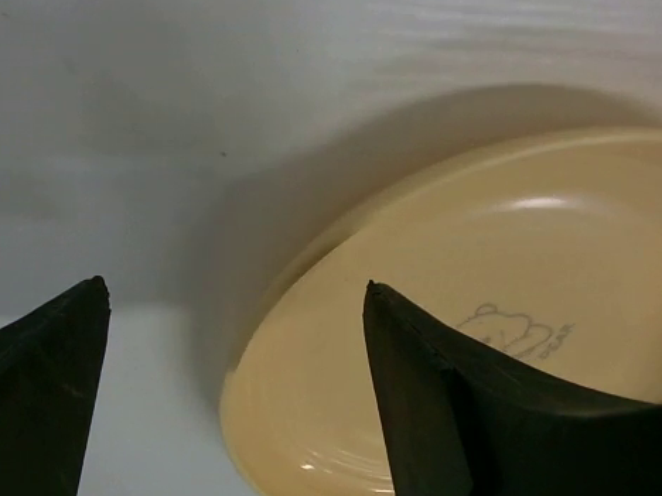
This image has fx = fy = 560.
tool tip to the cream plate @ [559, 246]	10.5 cm
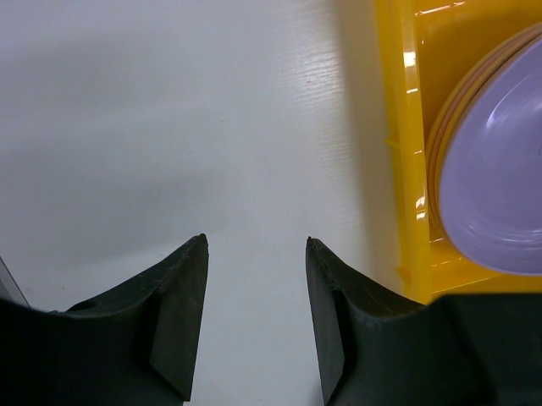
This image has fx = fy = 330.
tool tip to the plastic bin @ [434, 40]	21.3 cm
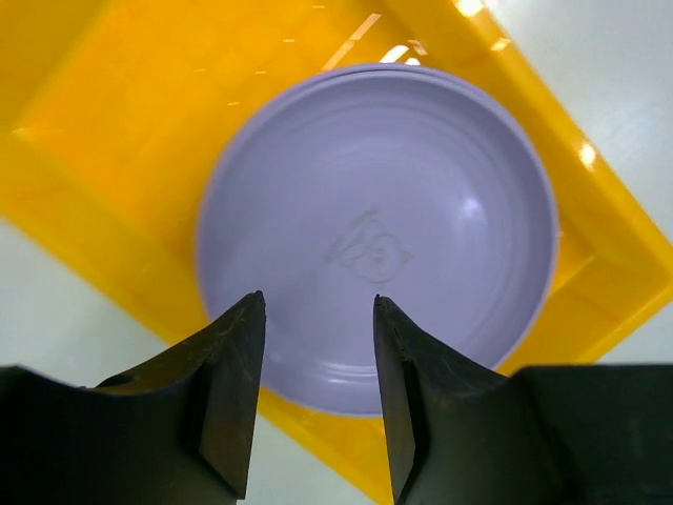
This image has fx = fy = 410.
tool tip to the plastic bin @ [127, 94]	20.1 cm
